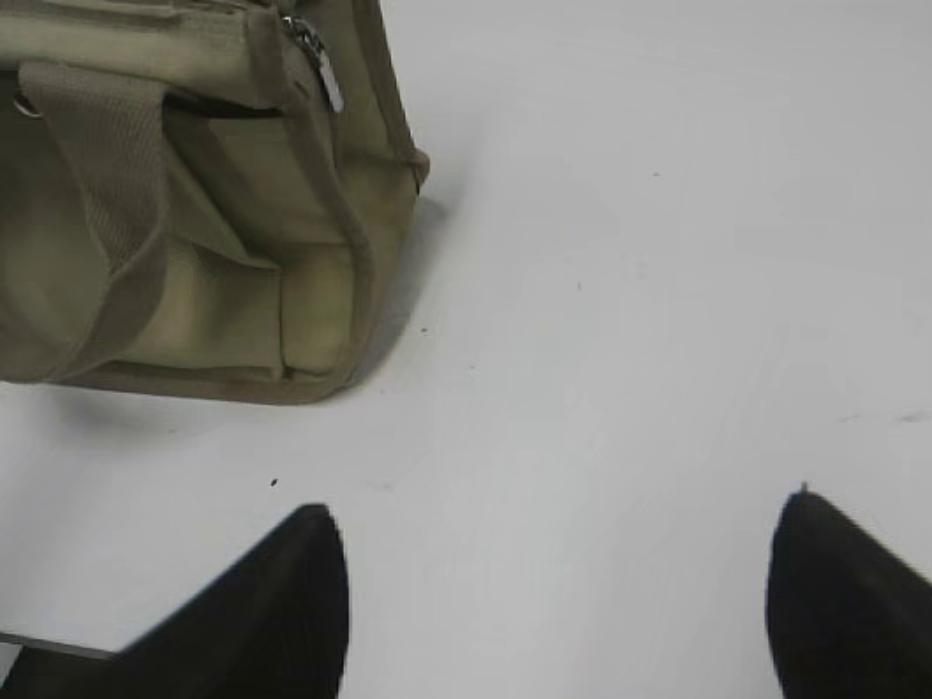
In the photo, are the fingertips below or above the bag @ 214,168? below
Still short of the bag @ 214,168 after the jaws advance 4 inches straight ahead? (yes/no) yes
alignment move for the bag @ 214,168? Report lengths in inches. left: 4.7, up: 0.7
